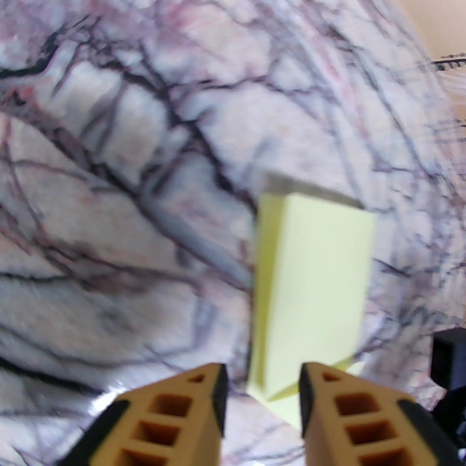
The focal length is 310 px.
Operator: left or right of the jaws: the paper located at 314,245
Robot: Right.
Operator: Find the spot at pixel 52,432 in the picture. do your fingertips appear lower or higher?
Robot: Higher.
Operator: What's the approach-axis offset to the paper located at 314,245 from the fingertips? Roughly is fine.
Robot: 74 millimeters.
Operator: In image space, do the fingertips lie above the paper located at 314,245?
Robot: No.
